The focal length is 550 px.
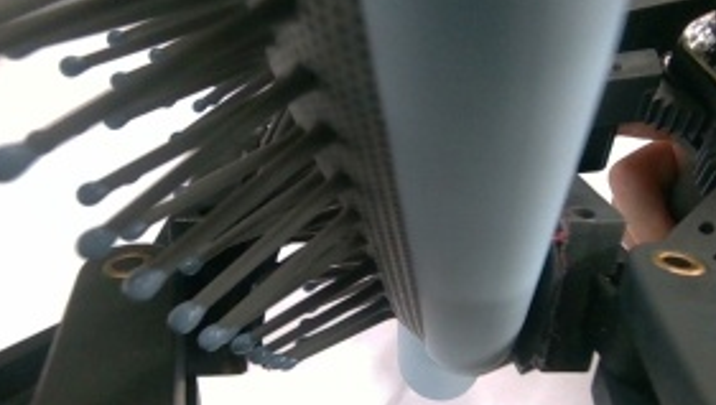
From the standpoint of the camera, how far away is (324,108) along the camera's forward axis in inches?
2.35

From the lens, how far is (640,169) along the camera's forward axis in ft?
0.59

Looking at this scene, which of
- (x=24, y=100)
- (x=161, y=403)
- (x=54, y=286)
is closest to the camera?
(x=161, y=403)

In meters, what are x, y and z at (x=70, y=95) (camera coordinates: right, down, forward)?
(-0.130, -0.048, 0.246)

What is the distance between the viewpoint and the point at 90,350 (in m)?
0.06

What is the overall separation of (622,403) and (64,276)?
18.8cm

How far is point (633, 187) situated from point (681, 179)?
0.54 inches

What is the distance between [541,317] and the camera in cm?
9.4

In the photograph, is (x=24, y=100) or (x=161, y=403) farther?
(x=24, y=100)

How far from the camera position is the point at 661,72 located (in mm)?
145

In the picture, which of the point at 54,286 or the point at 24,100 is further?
the point at 24,100

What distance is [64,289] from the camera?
0.642 feet

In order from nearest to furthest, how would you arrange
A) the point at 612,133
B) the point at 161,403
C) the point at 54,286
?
1. the point at 161,403
2. the point at 612,133
3. the point at 54,286

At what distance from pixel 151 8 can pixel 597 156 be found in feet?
0.48

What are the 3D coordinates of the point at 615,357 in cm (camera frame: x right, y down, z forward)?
(3.8, 2.3, 8.1)

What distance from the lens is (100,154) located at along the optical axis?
0.767 feet

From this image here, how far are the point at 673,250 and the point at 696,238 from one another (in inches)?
2.21

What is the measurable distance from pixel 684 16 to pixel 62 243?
217 millimetres

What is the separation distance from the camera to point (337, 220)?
0.07m

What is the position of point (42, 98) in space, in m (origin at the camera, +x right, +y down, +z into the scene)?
(-0.139, -0.046, 0.239)

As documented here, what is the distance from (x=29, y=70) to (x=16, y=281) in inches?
4.23

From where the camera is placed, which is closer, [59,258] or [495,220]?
[495,220]

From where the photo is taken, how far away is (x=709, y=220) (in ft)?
0.41
